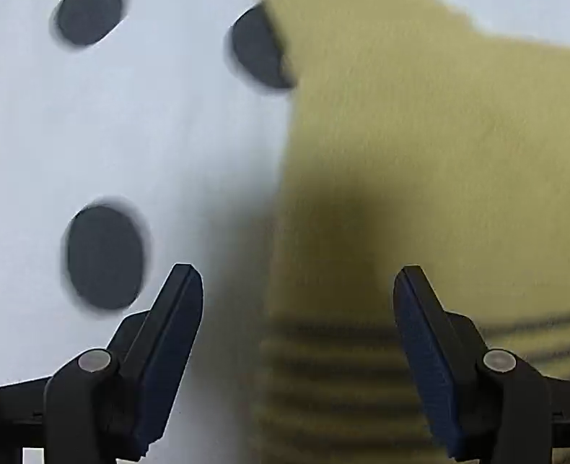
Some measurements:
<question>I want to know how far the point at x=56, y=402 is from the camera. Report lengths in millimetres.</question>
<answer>Approx. 69 mm.</answer>
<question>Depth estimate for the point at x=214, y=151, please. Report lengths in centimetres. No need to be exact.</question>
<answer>Approx. 23 cm.</answer>
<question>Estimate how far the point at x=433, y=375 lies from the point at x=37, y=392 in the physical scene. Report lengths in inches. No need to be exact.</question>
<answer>Approx. 3 in.</answer>
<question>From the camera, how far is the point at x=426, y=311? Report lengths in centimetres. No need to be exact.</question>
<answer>Approx. 10 cm.</answer>
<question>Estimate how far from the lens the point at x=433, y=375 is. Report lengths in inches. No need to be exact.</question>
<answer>Approx. 3 in.</answer>
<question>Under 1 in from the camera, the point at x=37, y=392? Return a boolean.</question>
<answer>False</answer>
